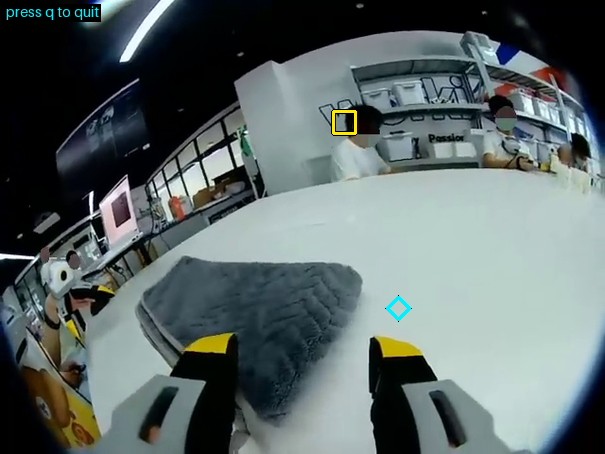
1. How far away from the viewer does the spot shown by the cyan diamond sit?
17.5 cm
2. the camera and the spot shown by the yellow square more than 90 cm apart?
yes
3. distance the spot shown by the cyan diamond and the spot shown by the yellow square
262.9 cm
